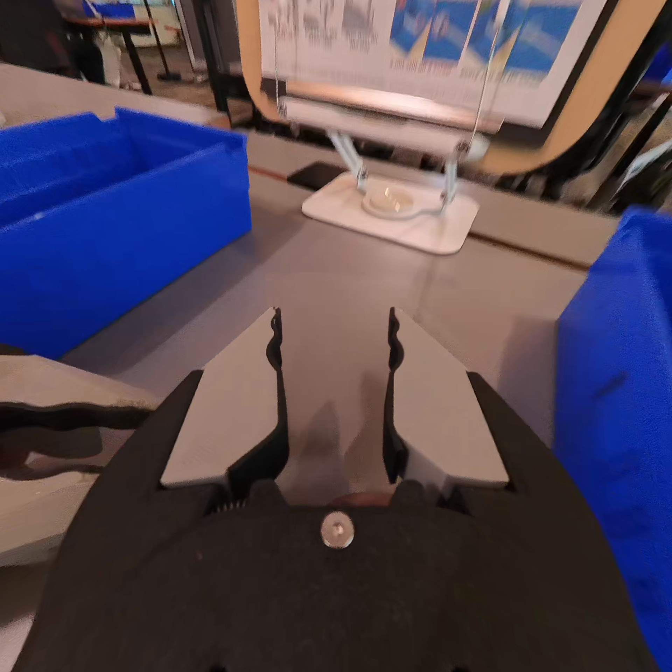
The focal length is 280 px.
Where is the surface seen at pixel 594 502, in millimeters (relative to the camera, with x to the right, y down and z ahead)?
(119, 77, 130)

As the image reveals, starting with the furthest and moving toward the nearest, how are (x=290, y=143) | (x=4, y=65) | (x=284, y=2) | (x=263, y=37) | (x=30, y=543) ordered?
1. (x=4, y=65)
2. (x=290, y=143)
3. (x=263, y=37)
4. (x=284, y=2)
5. (x=30, y=543)

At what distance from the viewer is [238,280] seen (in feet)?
0.98

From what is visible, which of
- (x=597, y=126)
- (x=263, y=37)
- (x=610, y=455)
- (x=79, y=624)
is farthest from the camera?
(x=597, y=126)

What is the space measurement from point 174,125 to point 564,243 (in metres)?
0.50

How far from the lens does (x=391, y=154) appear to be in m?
2.45

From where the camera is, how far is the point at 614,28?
0.17 metres

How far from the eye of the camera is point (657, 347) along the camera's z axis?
0.12m

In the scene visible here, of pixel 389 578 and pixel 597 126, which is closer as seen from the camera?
pixel 389 578

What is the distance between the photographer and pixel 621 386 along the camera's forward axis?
0.14 meters

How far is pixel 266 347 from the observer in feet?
0.34

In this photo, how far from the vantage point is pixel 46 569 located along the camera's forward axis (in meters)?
0.15

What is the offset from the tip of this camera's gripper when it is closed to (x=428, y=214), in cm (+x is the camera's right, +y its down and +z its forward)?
(13.1, -15.8, 24.5)

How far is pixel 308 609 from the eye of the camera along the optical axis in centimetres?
4.1

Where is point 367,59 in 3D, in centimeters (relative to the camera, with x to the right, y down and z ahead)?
(2.7, -24.1, 24.6)

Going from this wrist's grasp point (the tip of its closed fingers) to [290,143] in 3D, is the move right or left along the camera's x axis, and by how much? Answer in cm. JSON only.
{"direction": "left", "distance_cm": 9.5}

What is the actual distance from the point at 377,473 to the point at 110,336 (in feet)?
0.81

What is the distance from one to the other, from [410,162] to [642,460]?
2.87 m

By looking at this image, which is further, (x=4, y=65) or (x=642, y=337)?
(x=4, y=65)

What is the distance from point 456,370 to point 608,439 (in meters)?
0.11

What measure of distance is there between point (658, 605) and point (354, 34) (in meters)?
0.38

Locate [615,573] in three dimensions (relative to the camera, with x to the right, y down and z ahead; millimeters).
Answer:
(48, 40, 48)

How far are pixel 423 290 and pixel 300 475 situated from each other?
0.21m

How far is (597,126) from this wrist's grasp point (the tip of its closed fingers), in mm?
1885

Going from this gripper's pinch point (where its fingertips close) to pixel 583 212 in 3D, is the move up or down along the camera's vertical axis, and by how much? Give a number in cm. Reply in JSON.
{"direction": "up", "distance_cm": 16.8}

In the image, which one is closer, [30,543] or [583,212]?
[30,543]

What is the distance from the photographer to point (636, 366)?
0.13 metres
